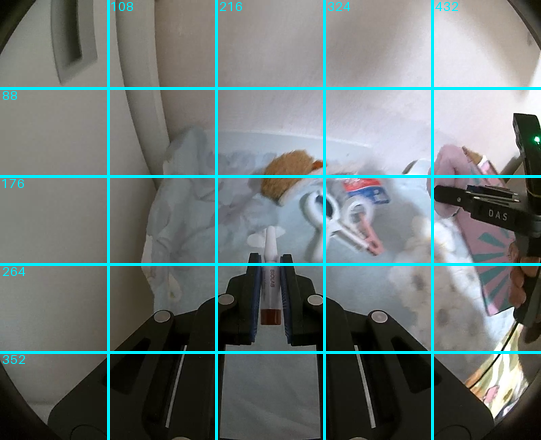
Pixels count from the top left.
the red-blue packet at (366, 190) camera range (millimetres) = 270
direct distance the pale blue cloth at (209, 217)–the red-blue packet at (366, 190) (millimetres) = 213
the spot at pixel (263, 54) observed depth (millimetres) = 201
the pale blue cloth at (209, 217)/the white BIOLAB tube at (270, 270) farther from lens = pale blue cloth
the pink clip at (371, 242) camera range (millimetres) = 232
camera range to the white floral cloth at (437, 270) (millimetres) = 217
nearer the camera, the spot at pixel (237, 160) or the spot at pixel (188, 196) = spot at pixel (188, 196)
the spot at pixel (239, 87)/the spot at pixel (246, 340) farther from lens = spot at pixel (239, 87)
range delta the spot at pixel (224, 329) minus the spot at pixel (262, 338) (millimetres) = -97
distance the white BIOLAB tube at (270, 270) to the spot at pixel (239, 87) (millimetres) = 239
